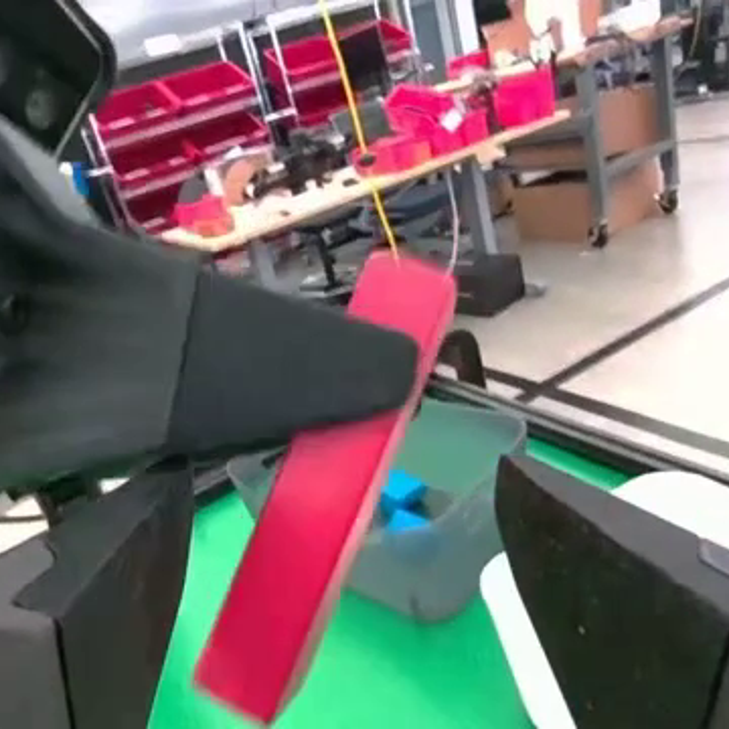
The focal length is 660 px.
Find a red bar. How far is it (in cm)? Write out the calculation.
Location: (325, 505)
Edge pixels: (280, 467), (374, 506)
Span in the image = √((374 - 280)² + (506 - 467)²) = 102 px
True span ≈ 1.6 cm
Distance from the camera = focal length × true span / span in the image = 660 × 1.6 / 102 = 10.4 cm
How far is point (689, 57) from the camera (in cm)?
481.3
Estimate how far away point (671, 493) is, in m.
0.35
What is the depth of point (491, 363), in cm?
263.2
